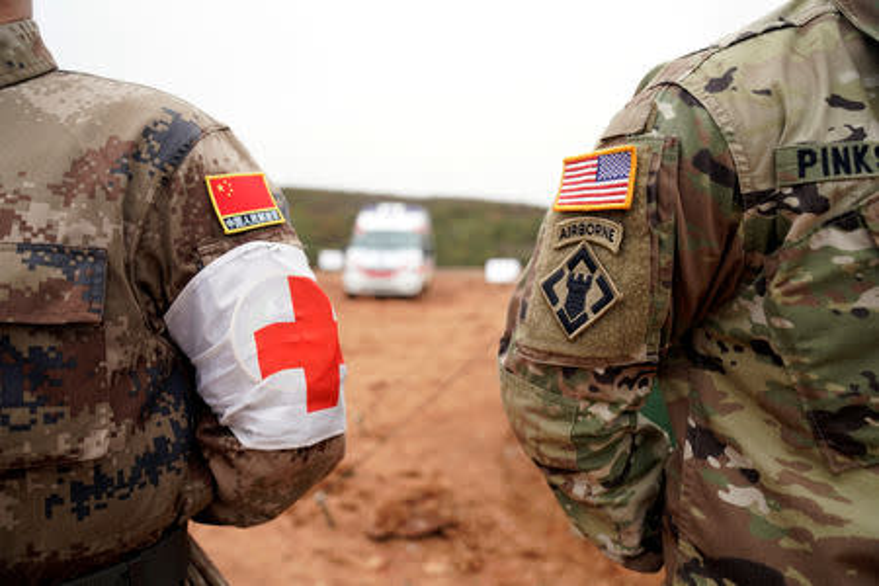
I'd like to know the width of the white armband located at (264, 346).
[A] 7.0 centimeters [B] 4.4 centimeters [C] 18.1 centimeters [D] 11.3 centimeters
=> [C]
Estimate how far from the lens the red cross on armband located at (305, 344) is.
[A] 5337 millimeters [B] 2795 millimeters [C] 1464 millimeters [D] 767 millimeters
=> [D]
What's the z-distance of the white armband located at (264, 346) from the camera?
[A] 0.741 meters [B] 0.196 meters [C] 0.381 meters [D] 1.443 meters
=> [A]
